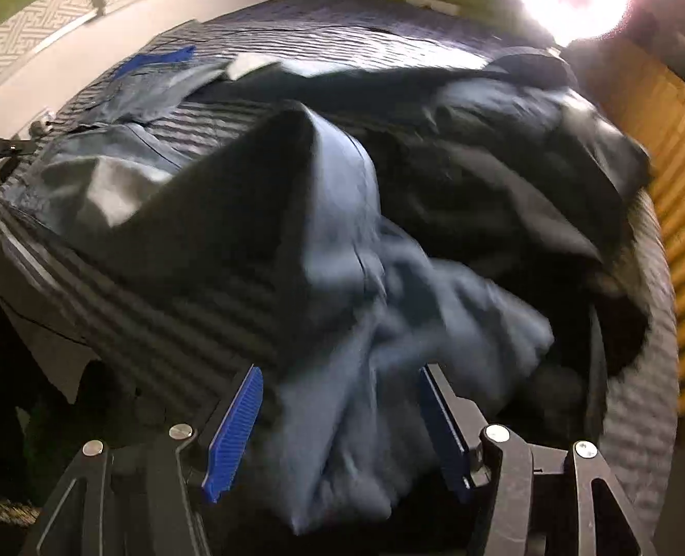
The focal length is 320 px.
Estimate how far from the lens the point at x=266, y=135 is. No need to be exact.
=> Roughly 18 centimetres.
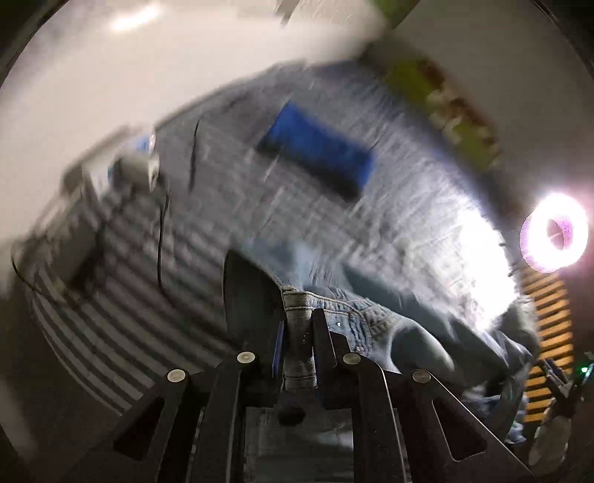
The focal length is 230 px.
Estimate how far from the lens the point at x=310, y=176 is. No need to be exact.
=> Roughly 36 centimetres.
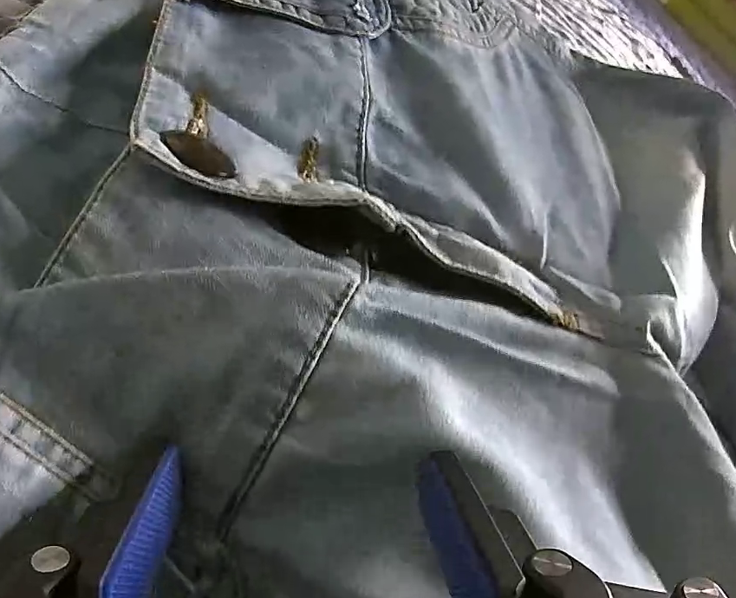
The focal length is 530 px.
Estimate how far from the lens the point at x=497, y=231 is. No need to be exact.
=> Roughly 19 centimetres.
